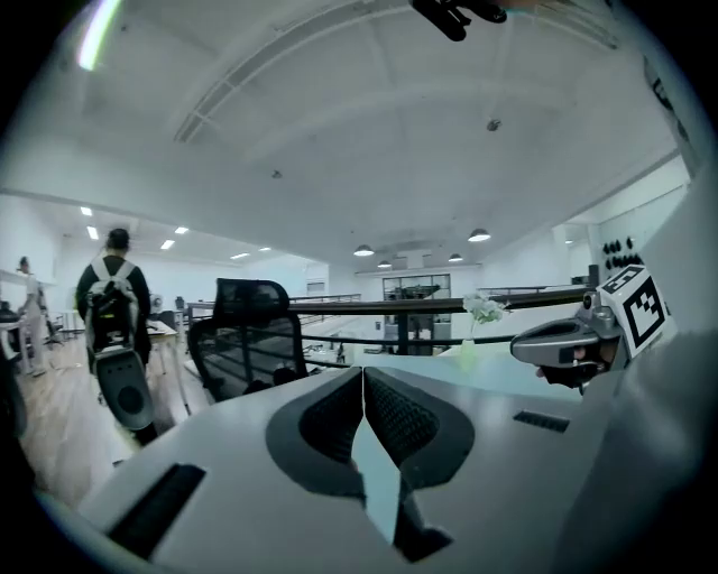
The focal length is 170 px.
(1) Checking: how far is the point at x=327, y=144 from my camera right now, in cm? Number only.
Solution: 214.5
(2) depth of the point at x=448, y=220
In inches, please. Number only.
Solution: 169.4
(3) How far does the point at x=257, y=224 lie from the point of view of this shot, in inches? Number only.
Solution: 113.9
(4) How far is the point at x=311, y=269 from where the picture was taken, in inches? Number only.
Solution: 222.8
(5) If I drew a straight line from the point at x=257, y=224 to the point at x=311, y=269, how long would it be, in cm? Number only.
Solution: 284.9
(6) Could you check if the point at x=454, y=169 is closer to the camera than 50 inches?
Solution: Nope.
